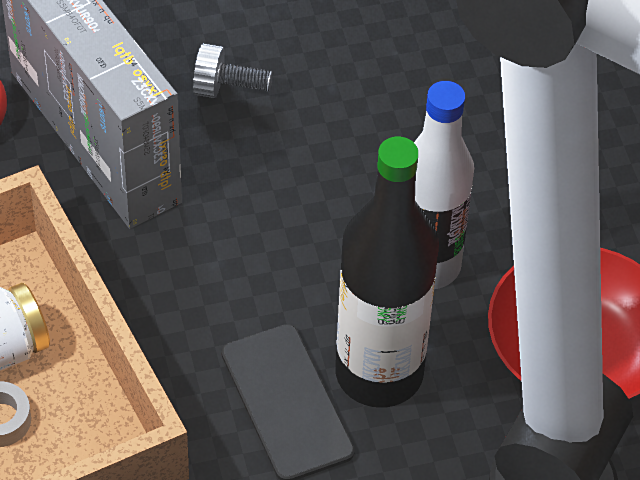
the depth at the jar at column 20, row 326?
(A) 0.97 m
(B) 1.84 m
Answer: B
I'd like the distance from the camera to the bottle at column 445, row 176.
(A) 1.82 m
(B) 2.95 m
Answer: A
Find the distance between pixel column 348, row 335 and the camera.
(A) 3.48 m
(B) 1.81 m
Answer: B
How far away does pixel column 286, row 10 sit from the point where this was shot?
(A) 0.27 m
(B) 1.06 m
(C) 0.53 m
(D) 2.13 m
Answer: D
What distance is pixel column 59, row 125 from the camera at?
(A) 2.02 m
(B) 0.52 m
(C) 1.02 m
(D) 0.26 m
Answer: A
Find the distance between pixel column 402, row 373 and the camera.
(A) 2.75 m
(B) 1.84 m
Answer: B
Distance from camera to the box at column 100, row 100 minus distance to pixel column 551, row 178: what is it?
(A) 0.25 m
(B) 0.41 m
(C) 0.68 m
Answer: B
